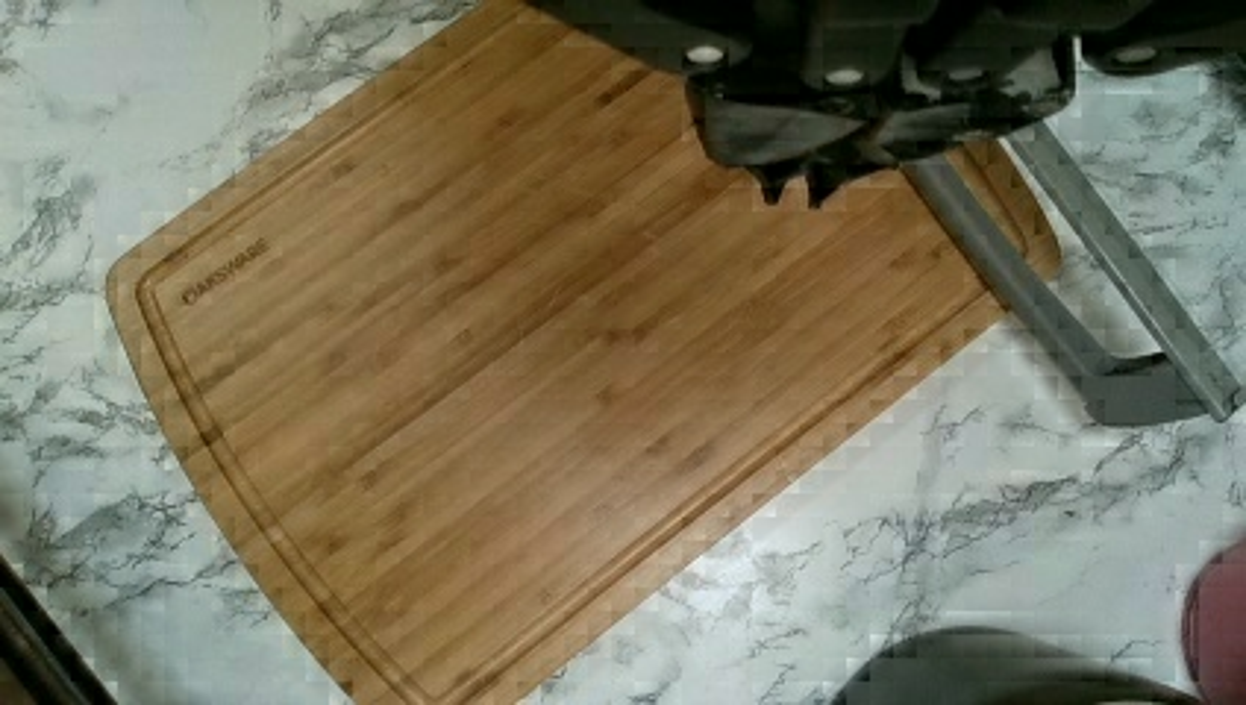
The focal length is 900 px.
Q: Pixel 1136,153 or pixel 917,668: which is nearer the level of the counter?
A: pixel 1136,153
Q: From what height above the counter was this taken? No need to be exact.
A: 18 in
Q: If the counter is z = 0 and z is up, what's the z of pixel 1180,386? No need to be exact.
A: 3 in
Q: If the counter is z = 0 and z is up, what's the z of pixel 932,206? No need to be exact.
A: 1 in
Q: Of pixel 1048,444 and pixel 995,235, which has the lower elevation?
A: pixel 1048,444
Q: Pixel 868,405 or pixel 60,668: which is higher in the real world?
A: pixel 60,668
